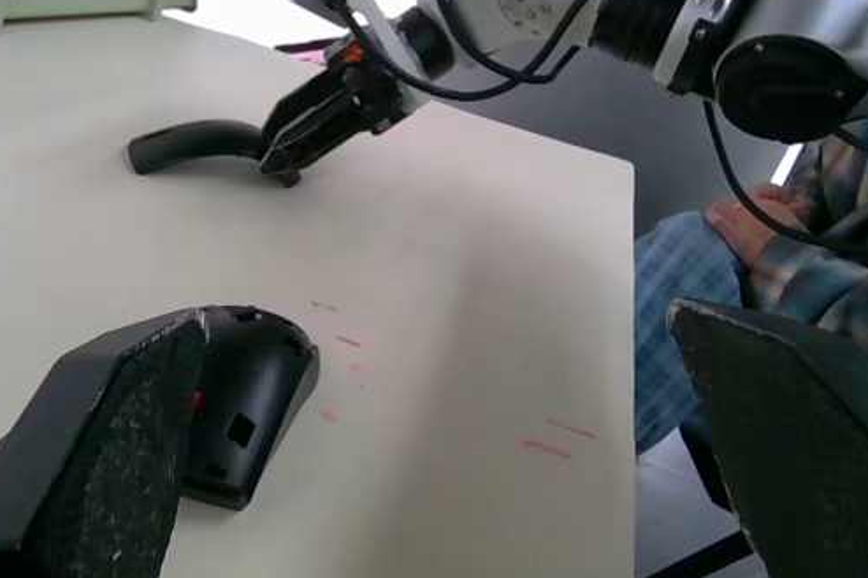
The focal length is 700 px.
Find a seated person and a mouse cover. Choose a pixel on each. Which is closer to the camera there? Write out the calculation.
Seated person: pixel (817, 283), depth ≈ 81.5 cm
Mouse cover: pixel (194, 146), depth ≈ 42.9 cm
Comparison: 42.9 < 81.5
Closer: mouse cover
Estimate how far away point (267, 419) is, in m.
0.233
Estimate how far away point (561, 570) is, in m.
0.228
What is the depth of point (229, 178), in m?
0.439
